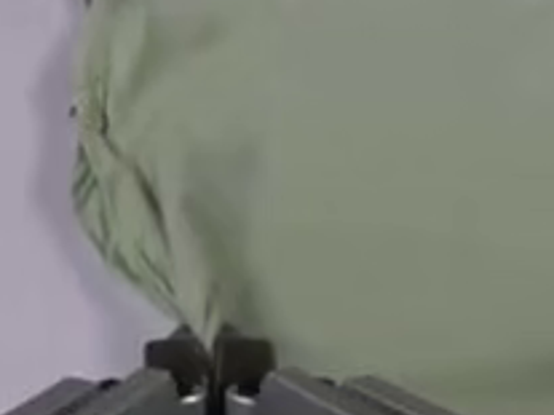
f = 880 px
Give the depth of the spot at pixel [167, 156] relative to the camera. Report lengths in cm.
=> 33.4
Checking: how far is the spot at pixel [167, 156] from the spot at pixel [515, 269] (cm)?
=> 13.0
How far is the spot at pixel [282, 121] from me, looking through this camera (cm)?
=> 36.3
